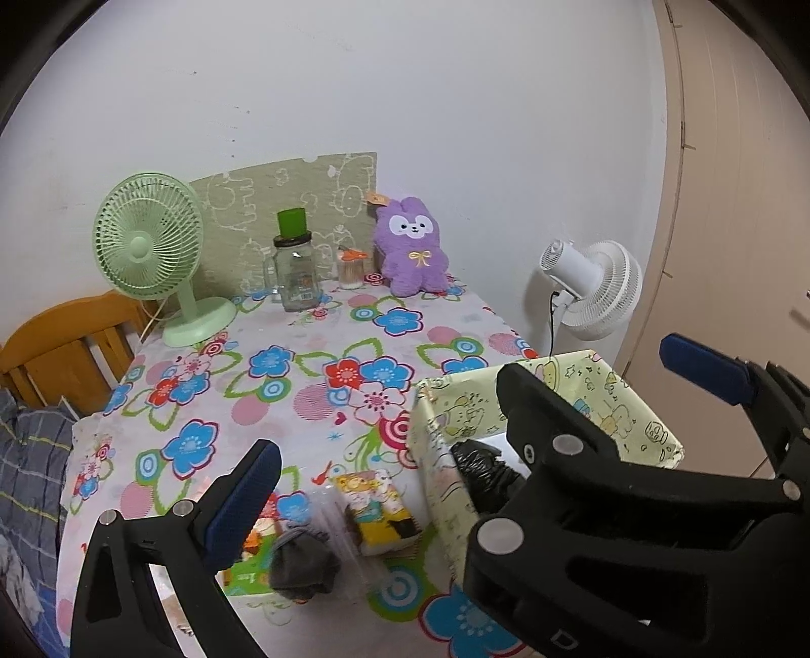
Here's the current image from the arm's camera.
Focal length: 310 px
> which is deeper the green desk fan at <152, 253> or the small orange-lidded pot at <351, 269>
The small orange-lidded pot.
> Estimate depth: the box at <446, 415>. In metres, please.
0.27 metres.
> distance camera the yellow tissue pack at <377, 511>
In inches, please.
9 inches.
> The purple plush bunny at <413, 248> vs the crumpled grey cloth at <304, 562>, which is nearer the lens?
The crumpled grey cloth.
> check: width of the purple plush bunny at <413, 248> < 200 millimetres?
Yes.
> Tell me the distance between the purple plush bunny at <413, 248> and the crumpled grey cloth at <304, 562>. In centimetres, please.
54 centimetres.
